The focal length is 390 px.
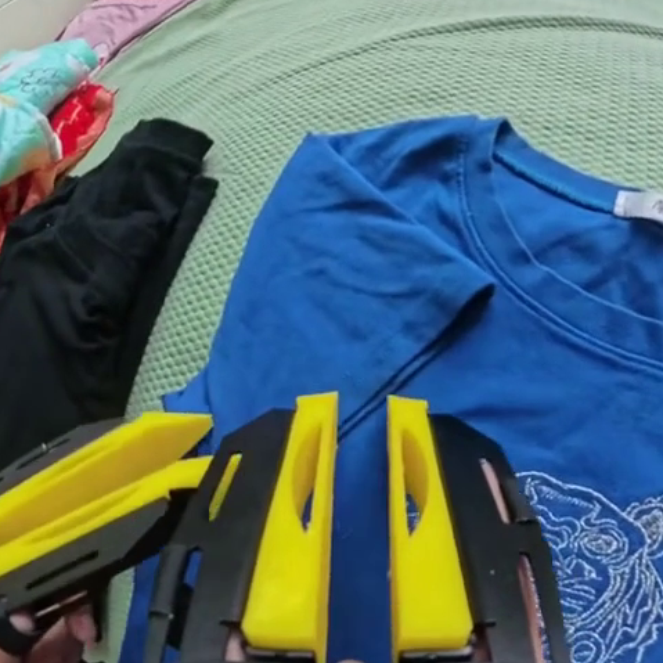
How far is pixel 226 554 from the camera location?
0.066m

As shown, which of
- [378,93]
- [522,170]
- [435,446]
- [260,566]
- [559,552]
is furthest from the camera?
[378,93]

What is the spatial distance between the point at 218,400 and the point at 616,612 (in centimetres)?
22.4

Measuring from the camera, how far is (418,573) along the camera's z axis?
6.1 cm

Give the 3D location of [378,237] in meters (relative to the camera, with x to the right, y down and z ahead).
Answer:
(0.024, -0.051, 0.205)

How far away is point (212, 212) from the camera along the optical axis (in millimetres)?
278

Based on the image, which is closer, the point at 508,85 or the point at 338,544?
the point at 338,544

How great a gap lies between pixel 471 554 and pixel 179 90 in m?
0.536

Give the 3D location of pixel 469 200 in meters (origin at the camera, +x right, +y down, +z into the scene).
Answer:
(0.072, -0.073, 0.196)

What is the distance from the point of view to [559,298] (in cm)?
16.4

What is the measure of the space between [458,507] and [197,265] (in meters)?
0.241

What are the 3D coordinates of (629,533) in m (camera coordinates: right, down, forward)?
(0.129, 0.081, 0.118)

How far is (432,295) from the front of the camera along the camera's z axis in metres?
0.182

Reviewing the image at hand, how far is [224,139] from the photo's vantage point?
0.309 meters

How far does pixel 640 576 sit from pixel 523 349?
0.389 feet

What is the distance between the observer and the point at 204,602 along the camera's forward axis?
0.185 feet

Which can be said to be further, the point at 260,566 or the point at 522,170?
the point at 522,170

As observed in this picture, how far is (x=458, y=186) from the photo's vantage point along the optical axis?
0.663ft

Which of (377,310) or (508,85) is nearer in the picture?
(377,310)

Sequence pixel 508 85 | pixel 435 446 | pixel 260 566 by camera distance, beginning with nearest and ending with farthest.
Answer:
pixel 260 566 → pixel 435 446 → pixel 508 85

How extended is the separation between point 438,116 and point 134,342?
0.249m

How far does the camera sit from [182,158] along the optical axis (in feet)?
0.856

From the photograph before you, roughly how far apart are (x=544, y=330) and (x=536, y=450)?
56 mm
